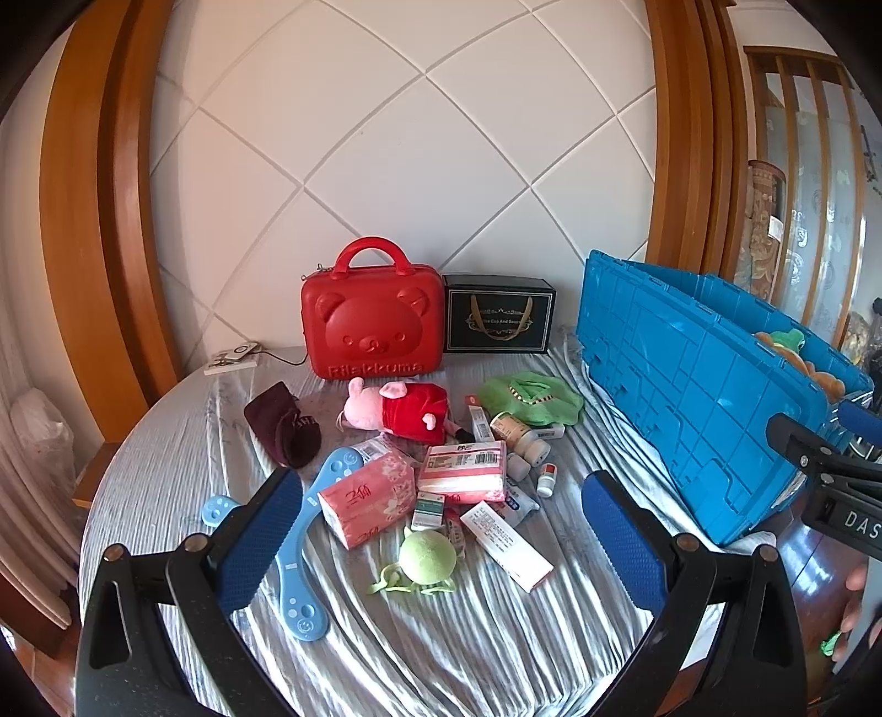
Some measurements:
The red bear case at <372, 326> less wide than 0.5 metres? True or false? true
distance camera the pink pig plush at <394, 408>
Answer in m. about 0.542 metres
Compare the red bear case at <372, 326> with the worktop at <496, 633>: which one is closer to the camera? the worktop
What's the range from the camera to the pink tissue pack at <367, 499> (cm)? about 36.8 centimetres
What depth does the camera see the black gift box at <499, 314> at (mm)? about 810 millimetres
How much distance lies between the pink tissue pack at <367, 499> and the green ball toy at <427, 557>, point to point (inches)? about 3.8 inches
